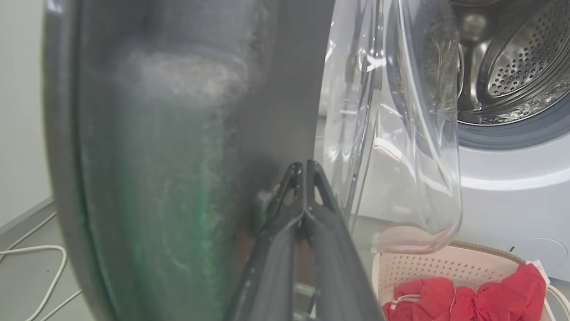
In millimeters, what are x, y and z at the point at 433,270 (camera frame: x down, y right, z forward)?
(230, 309, 549)

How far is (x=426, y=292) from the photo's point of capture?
520mm

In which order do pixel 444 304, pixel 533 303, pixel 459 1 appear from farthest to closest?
1. pixel 459 1
2. pixel 444 304
3. pixel 533 303

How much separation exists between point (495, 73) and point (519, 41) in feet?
0.318

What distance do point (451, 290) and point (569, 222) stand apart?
0.865ft

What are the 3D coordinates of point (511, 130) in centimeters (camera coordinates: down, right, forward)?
(-5.4, 41.3, 45.6)

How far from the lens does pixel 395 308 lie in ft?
1.700

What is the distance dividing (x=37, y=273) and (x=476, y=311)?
103.7cm

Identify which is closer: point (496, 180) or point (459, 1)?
point (496, 180)

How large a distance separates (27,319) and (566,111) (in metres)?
1.183

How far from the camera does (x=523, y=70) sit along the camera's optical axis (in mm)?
674

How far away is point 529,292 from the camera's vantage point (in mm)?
416

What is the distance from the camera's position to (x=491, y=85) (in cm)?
73.2

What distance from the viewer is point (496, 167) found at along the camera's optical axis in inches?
19.24

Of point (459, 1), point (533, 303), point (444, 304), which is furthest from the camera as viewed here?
point (459, 1)

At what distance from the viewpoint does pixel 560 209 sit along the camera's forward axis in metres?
0.462

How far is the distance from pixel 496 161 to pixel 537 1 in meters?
0.462

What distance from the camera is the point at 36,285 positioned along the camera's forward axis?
727mm

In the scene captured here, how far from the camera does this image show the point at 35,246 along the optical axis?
827mm

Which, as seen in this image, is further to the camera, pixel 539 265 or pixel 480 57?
pixel 480 57

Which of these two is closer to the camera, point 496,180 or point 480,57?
point 496,180

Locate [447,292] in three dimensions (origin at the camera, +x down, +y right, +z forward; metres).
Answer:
(0.263, 0.321, 0.517)

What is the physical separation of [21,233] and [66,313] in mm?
385
